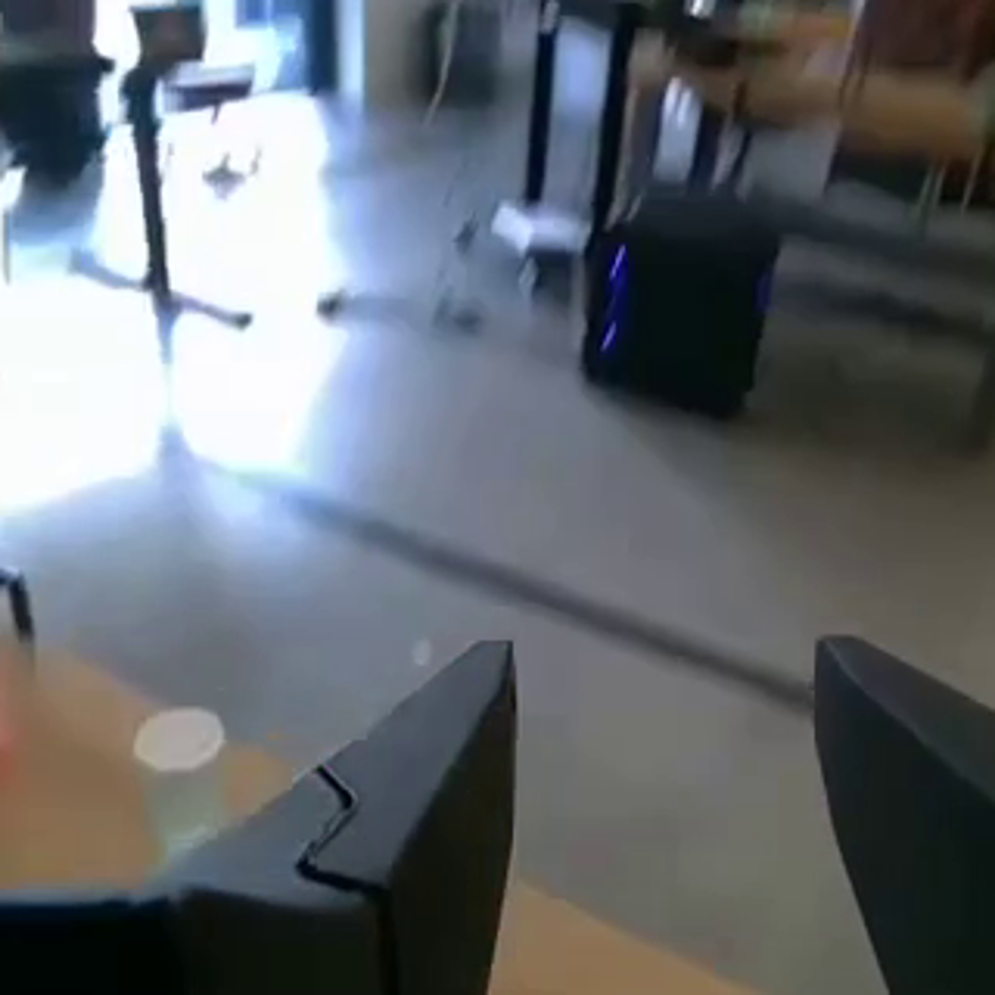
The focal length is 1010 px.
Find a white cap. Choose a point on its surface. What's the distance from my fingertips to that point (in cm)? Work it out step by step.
Where the fingertips would meet: pixel (683, 677), depth ≈ 10.9 cm
White cap: pixel (181, 735), depth ≈ 31.5 cm
Ahead = object depth − fingertip depth = 31.5 − 10.9 = 20.6 cm
Right of the fingertips ≈ -13.7 cm
Down from the fingertips ≈ 5.4 cm
Total distance = √(ahead² + right² + down²) = √(20.6² + (-13.7)² + 5.4²) = 25.3 cm
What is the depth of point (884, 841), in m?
0.087
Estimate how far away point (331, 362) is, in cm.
295.9
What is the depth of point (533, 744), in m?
1.792
